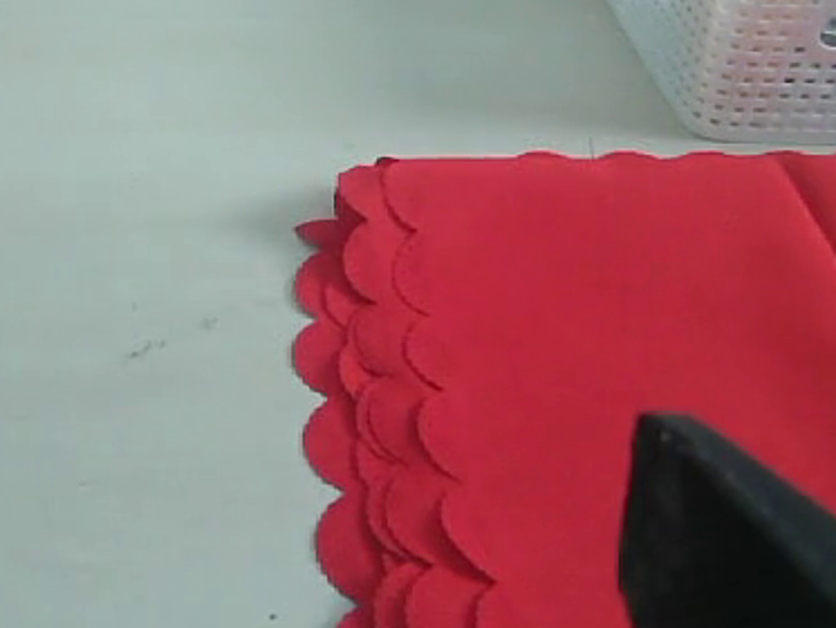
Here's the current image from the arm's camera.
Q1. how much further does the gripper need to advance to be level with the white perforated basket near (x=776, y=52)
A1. approximately 13.8 in

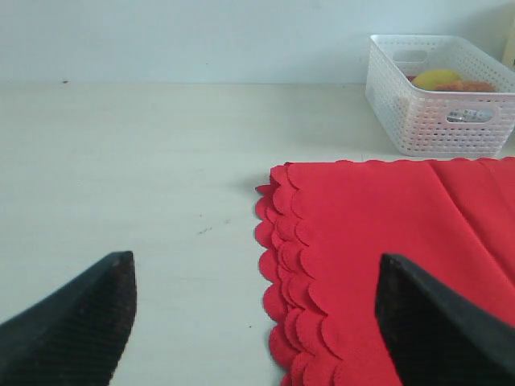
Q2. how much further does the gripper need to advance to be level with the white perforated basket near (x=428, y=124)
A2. approximately 13.7 in

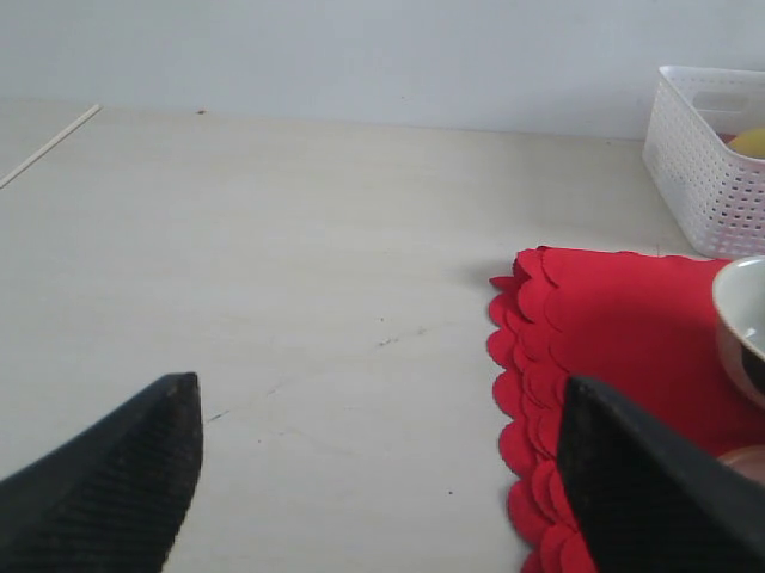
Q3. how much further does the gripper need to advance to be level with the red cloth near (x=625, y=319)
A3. approximately 9.2 in

